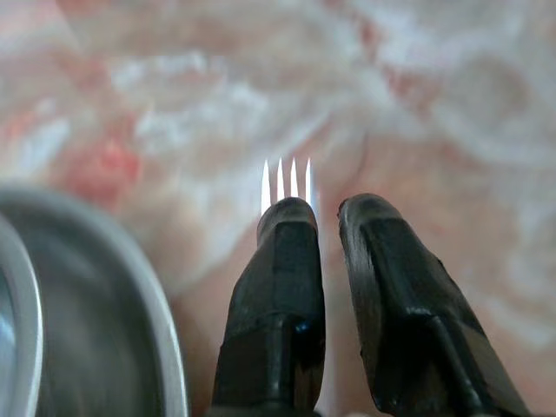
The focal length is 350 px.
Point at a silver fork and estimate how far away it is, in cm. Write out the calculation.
Location: (279, 186)
Opposite edges: (262, 187), (312, 183)
Apparent size = sqrt((312 - 262)**2 + (187 - 183)**2) = 50 px
Real size ~ 2.3 cm
Distance from the camera = focal length * real size / apparent size = 350 * 2.3 / 50 = 16.1 cm
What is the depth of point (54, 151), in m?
0.182
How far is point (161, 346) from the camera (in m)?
0.096
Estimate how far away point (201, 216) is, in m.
0.149
